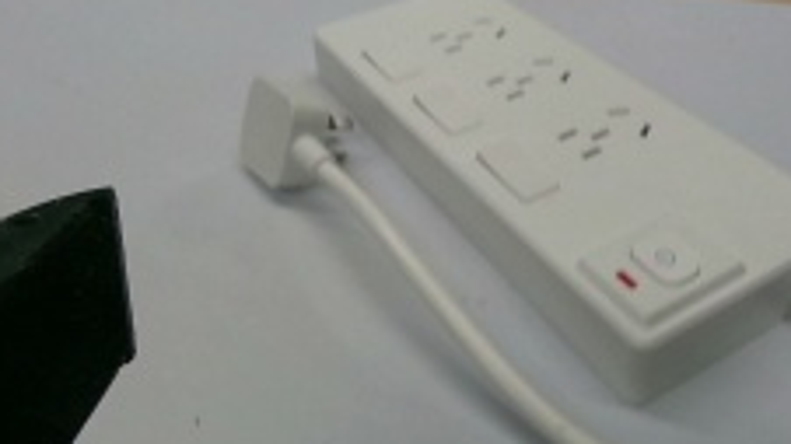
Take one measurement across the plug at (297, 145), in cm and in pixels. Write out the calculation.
Real size ≈ 3.8 cm
Edge pixels: (297, 82), (297, 187)
Size in the image = 187 - 82 = 105 px
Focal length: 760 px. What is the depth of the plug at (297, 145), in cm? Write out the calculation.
Depth = focal length · real size / size in the image = 760 · 3.8 / 105 = 27.5 cm
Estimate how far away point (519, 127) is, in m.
0.271
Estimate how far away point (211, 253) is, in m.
0.265
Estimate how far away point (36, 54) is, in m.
0.395
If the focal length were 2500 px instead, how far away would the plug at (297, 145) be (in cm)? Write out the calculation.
Depth = focal length · real size / size in the image = 2500 · 3.8 / 105 = 90.5 cm
